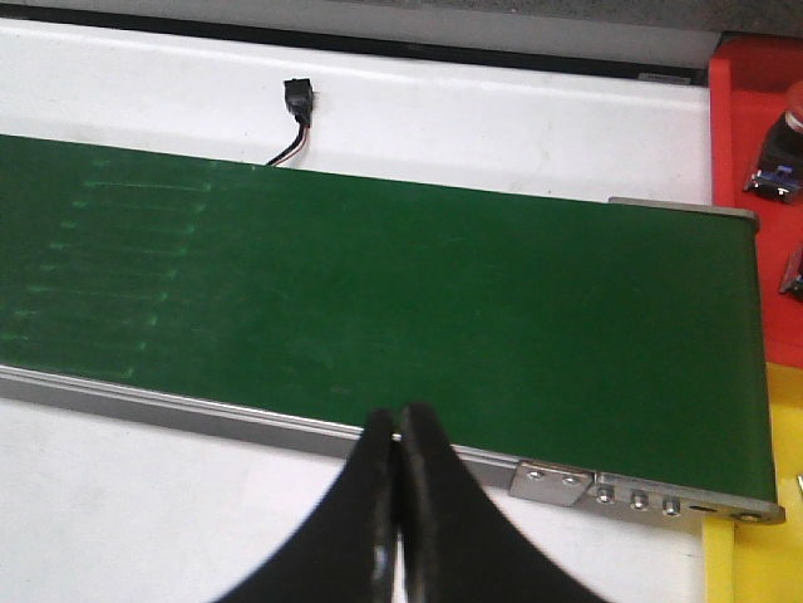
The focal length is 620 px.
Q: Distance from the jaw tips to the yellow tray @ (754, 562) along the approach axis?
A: 15.0cm
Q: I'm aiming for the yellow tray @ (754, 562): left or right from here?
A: right
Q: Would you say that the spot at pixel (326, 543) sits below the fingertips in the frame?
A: yes
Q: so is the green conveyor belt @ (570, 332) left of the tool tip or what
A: no
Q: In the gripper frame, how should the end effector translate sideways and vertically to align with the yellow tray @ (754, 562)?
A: right 17.7cm and down 17.1cm
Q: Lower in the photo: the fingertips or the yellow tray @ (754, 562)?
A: the yellow tray @ (754, 562)
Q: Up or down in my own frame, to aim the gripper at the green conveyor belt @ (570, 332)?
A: down
